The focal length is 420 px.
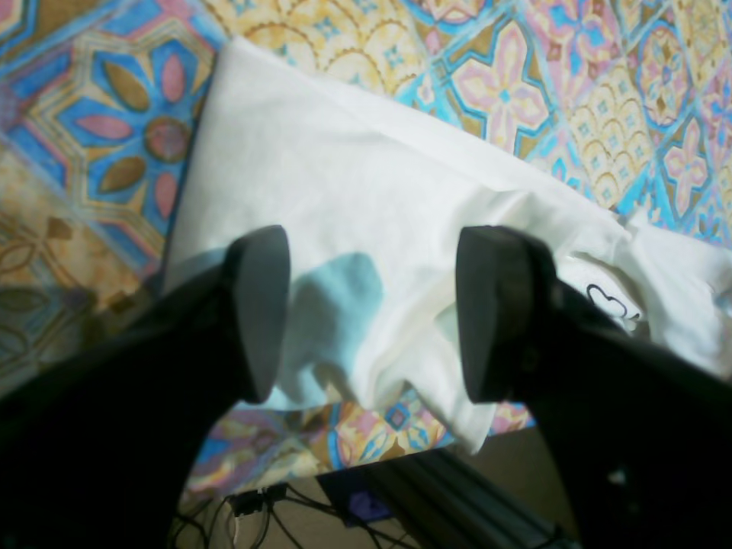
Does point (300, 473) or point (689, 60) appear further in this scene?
point (689, 60)

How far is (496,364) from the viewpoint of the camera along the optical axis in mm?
88

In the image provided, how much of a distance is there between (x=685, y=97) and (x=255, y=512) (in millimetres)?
1154

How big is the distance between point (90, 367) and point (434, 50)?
0.23 m

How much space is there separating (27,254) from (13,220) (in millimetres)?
12

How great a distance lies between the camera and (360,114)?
195 millimetres

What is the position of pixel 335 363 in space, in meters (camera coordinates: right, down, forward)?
(-0.014, 0.041, 0.193)

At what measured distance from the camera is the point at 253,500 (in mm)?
1027

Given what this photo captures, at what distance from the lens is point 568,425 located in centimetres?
7.9

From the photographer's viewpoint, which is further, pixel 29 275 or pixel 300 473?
pixel 300 473

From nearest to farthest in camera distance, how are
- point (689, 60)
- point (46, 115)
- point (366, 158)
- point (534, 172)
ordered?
point (46, 115) → point (366, 158) → point (534, 172) → point (689, 60)

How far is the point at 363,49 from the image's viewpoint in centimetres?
20.9

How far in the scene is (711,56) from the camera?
382 millimetres

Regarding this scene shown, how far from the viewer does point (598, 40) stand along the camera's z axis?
11.66 inches

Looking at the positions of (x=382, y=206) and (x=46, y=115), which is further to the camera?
(x=382, y=206)

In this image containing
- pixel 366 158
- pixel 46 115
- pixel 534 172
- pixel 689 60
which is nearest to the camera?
pixel 46 115

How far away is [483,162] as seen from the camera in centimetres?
23.2

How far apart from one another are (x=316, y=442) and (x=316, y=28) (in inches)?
7.98

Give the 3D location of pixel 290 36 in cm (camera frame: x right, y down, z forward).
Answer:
(-3.4, -10.8, 19.1)

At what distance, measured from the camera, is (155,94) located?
0.550 ft

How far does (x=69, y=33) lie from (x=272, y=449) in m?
0.19

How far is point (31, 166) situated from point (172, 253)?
0.05 metres

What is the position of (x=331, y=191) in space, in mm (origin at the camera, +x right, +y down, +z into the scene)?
(-15, -37, 188)
